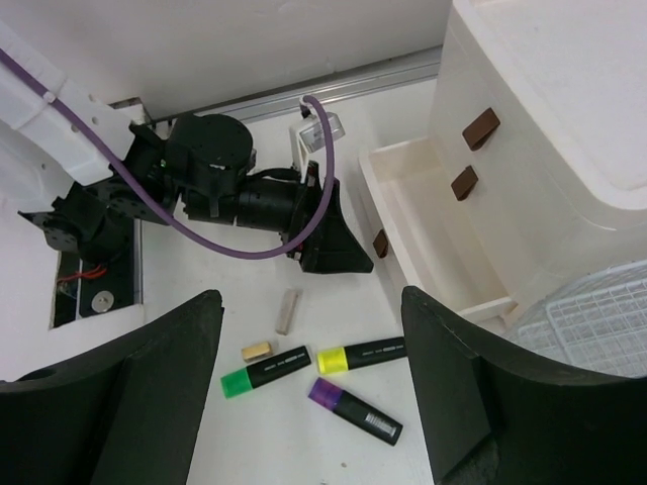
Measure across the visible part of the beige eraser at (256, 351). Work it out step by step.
Physical span: about 3.4 cm
Edge pixels: (243, 355), (271, 347)
Span in pixels = sqrt((271 - 243)^2 + (355 - 347)^2) = 29 px
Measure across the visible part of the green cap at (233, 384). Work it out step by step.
Physical span: about 3.2 cm
Edge pixels: (222, 389), (249, 378)
Span in pixels = sqrt((249 - 222)^2 + (389 - 378)^2) = 29 px
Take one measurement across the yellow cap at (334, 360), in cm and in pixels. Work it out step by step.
Physical span: about 3.1 cm
Edge pixels: (319, 364), (346, 358)
Span in pixels = sqrt((346 - 319)^2 + (364 - 358)^2) = 28 px
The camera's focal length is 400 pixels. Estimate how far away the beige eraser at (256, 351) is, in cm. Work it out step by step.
Distance = focal length * physical span / span in pixels = 400 * 3.4 / 29 = 46.9 cm
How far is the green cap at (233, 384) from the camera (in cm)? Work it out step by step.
Distance = focal length * physical span / span in pixels = 400 * 3.2 / 29 = 44.1 cm
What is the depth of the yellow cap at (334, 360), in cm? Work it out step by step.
Distance = focal length * physical span / span in pixels = 400 * 3.1 / 28 = 44.3 cm
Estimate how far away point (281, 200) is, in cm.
39.0
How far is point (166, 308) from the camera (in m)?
0.518
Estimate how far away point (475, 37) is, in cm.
34.4
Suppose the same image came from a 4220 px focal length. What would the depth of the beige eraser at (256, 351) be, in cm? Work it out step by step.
Distance = focal length * physical span / span in pixels = 4220 * 3.4 / 29 = 494.8 cm
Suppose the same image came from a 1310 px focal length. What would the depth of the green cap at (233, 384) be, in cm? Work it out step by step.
Distance = focal length * physical span / span in pixels = 1310 * 3.2 / 29 = 144.6 cm
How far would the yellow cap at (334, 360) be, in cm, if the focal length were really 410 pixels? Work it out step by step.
Distance = focal length * physical span / span in pixels = 410 * 3.1 / 28 = 45.4 cm
